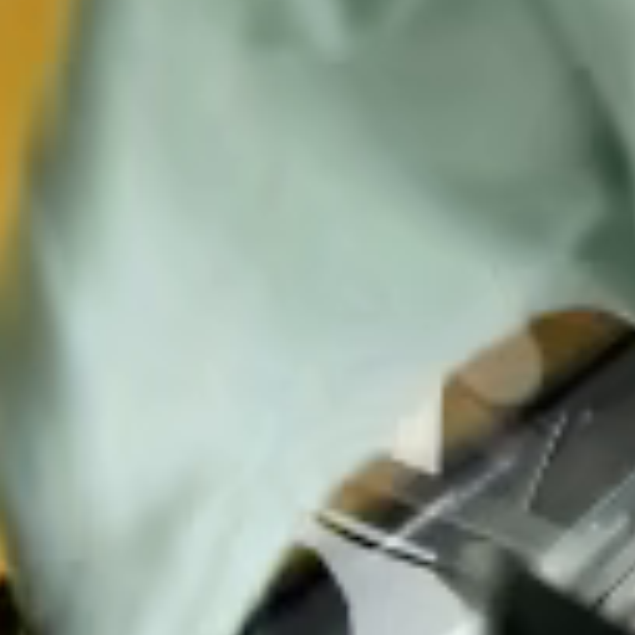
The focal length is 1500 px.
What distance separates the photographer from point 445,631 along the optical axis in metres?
0.371

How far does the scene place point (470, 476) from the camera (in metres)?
0.372

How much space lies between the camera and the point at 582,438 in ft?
1.340

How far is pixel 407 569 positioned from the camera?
0.357m

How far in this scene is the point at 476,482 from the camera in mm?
375

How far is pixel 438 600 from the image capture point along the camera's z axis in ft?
1.206
